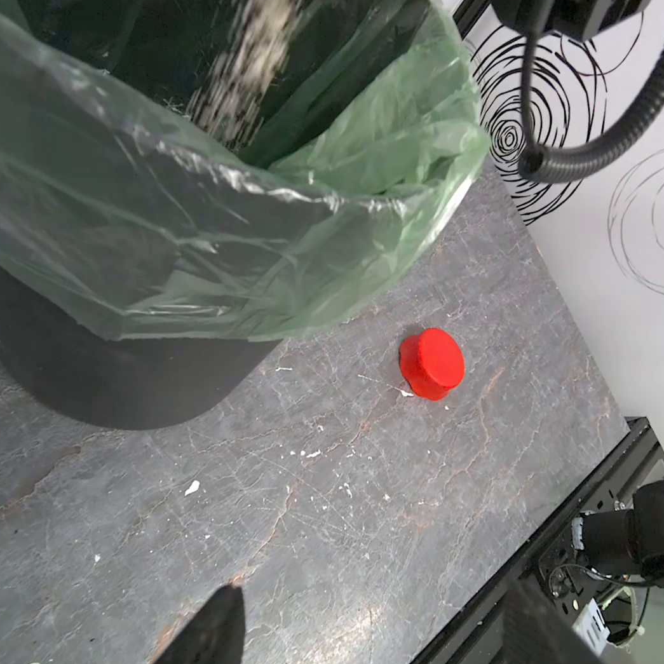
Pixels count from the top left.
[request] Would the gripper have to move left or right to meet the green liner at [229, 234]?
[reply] I'm going with left.
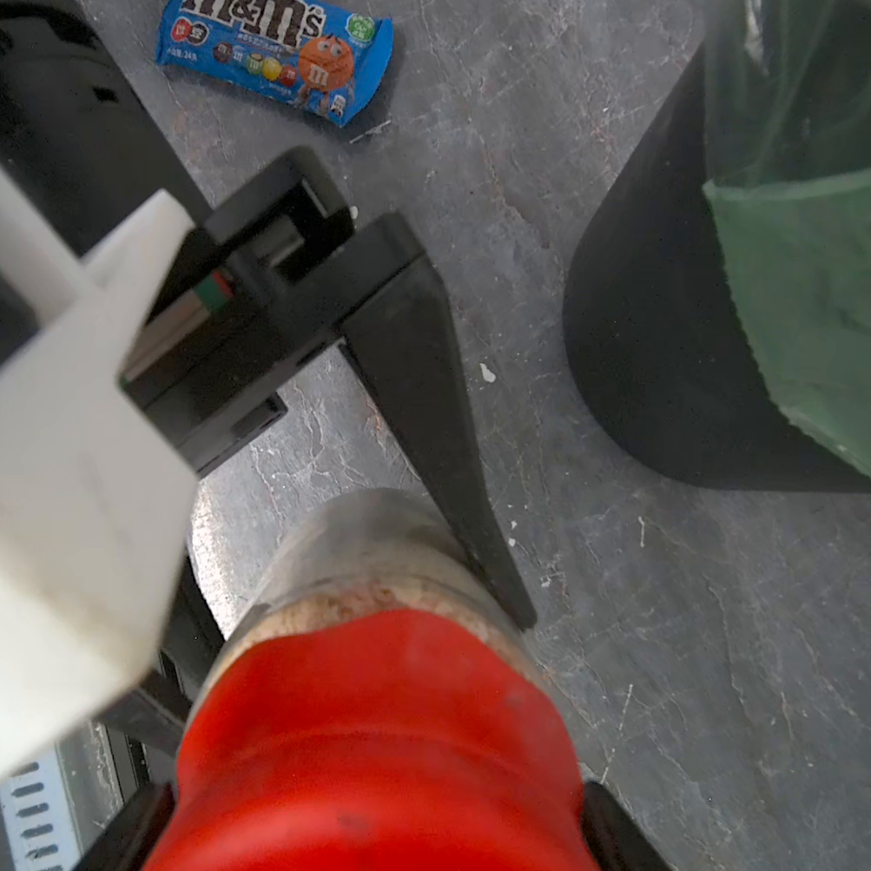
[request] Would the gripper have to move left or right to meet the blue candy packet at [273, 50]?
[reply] I'm going with left.
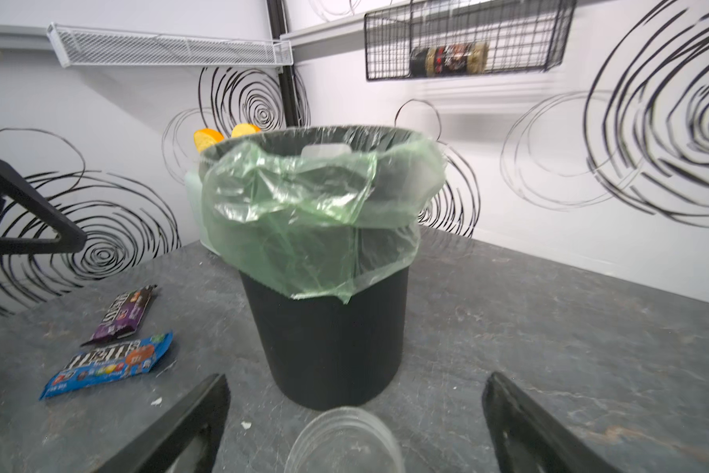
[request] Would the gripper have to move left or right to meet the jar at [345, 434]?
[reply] I'm going with left.
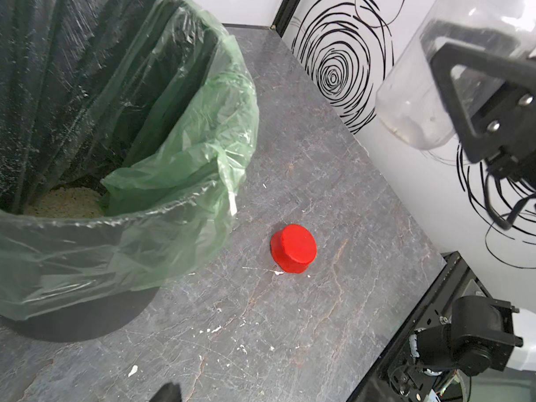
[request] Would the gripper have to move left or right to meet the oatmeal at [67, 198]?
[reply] I'm going with left.
